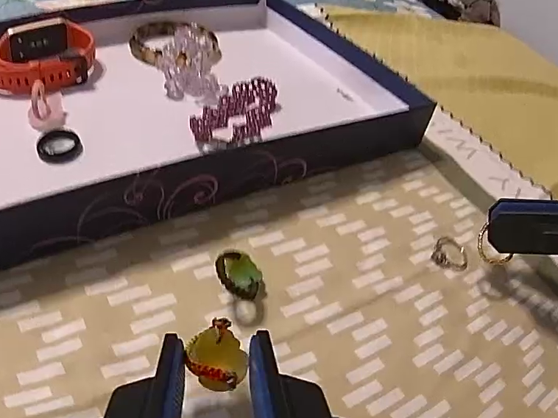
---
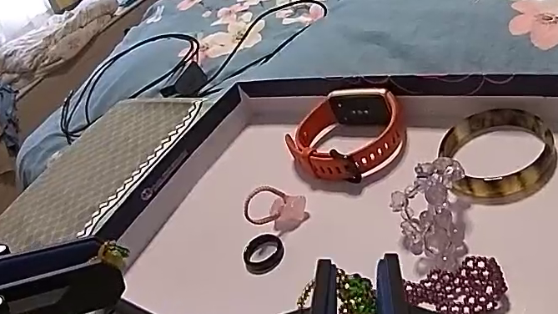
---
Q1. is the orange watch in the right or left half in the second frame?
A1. Right.

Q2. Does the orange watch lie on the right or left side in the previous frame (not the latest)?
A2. Left.

